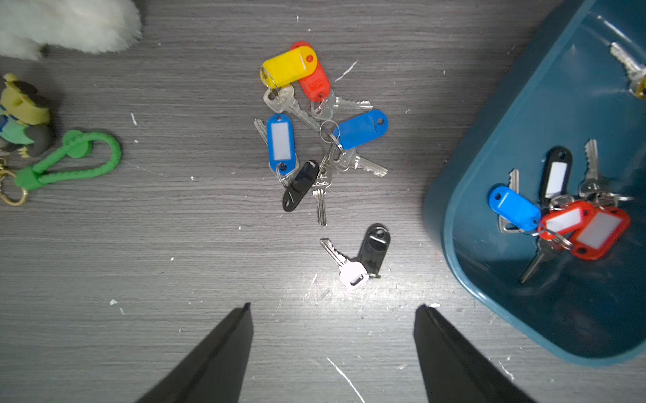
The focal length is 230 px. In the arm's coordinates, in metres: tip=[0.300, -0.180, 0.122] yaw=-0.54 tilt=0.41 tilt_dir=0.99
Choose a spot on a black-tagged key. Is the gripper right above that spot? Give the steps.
Black-tagged key: pixel (303, 181)
Going straight down, the gripper lands at: (325, 246)
Error right in the picture ≈ -0.018 m
Error up in the picture ≈ 0.055 m
Picture right, in the arm's axes = (cos(yaw), sin(yaw)) = (cos(-0.54), sin(-0.54)) = (0.858, -0.514)
Picture up, in the arm's axes = (-sin(yaw), cos(yaw)) = (0.514, 0.858)
Move = error right × picture right + error up × picture up = -0.018 × (0.858, -0.514) + 0.055 × (0.514, 0.858) = (0.013, 0.056) m
Goal = tip + move = (0.300, -0.180) + (0.013, 0.056) = (0.313, -0.124) m
Length of the move = √(0.013² + 0.056²) = 0.057 m
Lined up (within 0.02 m)? 0.057 ≥ 0.02, so no
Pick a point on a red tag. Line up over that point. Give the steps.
Red tag: pixel (315, 84)
Going straight down, the gripper lands at: (325, 246)
Error right in the picture ≈ -0.008 m
Error up in the picture ≈ 0.130 m
Picture right, in the arm's axes = (cos(yaw), sin(yaw)) = (cos(-0.54), sin(-0.54)) = (0.858, -0.514)
Picture up, in the arm's axes = (-sin(yaw), cos(yaw)) = (0.514, 0.858)
Move = error right × picture right + error up × picture up = -0.008 × (0.858, -0.514) + 0.130 × (0.514, 0.858) = (0.060, 0.116) m
Goal = tip + move = (0.300, -0.180) + (0.060, 0.116) = (0.360, -0.064) m
Length of the move = √(0.060² + 0.116²) = 0.131 m
Lined up already (within 0.02 m)? 0.131 ≥ 0.02, so no
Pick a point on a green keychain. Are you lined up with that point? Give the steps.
Green keychain: pixel (72, 147)
Going straight down, the gripper lands at: (325, 246)
Error right in the picture ≈ -0.213 m
Error up in the picture ≈ 0.082 m
Picture right, in the arm's axes = (cos(yaw), sin(yaw)) = (cos(-0.54), sin(-0.54)) = (0.858, -0.514)
Picture up, in the arm's axes = (-sin(yaw), cos(yaw)) = (0.514, 0.858)
Move = error right × picture right + error up × picture up = -0.213 × (0.858, -0.514) + 0.082 × (0.514, 0.858) = (-0.141, 0.180) m
Goal = tip + move = (0.300, -0.180) + (-0.141, 0.180) = (0.159, 0.000) m
Length of the move = √((-0.141)² + 0.180²) = 0.229 m
Lined up (within 0.02 m)? 0.229 ≥ 0.02, so no
